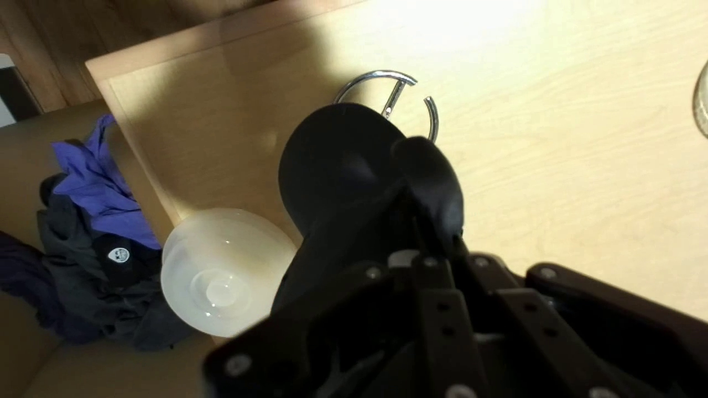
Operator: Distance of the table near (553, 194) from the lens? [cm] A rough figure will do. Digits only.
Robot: 53
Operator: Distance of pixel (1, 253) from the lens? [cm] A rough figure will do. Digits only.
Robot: 89
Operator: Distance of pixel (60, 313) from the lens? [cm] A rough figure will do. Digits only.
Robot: 93
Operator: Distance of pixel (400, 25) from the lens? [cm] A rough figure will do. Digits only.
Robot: 44
